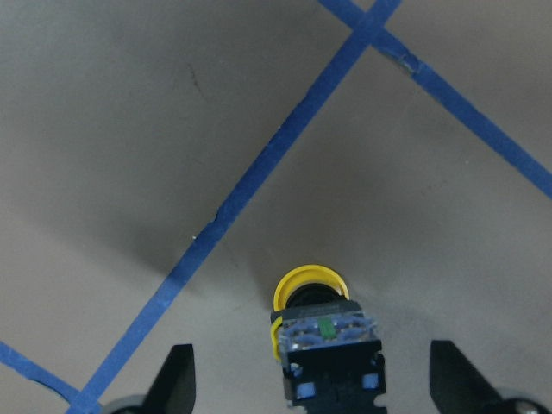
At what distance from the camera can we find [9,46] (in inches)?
7.26

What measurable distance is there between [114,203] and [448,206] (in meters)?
0.169

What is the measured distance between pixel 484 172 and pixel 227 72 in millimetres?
139

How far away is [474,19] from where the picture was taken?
0.194 m

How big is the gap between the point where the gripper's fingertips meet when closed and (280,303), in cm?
4.9

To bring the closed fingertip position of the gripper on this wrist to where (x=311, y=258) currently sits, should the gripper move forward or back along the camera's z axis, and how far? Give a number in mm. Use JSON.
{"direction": "forward", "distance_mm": 47}

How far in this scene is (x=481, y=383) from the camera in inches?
4.49

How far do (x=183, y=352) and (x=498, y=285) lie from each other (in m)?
0.169

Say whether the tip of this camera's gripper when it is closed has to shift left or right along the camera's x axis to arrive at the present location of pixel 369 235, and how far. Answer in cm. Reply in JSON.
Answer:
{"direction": "right", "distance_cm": 3.5}

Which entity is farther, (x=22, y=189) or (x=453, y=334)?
(x=453, y=334)

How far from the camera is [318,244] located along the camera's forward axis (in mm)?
206

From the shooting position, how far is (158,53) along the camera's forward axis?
0.619 feet

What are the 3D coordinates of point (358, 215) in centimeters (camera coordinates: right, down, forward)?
(4.1, 0.3, 20.5)

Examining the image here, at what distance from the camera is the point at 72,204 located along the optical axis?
0.646 feet

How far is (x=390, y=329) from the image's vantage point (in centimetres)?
21.5

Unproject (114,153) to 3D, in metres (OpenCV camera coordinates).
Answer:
(-0.080, -0.027, 0.194)

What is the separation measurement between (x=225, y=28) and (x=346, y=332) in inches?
5.72

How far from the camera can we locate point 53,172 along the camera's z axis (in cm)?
19.4

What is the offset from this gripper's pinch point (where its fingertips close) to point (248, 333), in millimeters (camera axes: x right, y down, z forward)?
(-28, 9, 51)

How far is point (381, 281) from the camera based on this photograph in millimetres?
211

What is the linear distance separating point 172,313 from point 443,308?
144 millimetres

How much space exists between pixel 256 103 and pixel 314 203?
5.7cm

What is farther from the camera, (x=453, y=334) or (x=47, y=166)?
(x=453, y=334)

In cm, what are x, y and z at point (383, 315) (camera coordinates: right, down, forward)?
(5.6, 5.7, 21.4)
